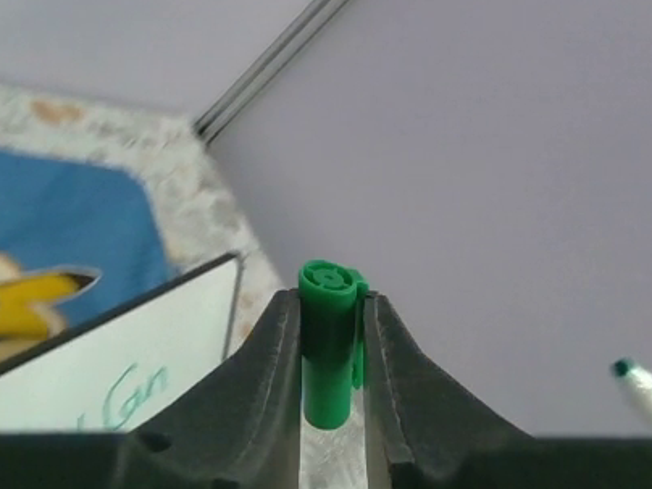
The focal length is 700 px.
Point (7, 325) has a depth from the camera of 56.8cm.
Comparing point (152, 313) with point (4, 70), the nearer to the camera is point (152, 313).
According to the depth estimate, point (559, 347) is 82.0cm from the camera.
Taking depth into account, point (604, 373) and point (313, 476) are 35.1cm apart.
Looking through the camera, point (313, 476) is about 75.5cm away.
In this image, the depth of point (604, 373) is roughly 79.4cm.
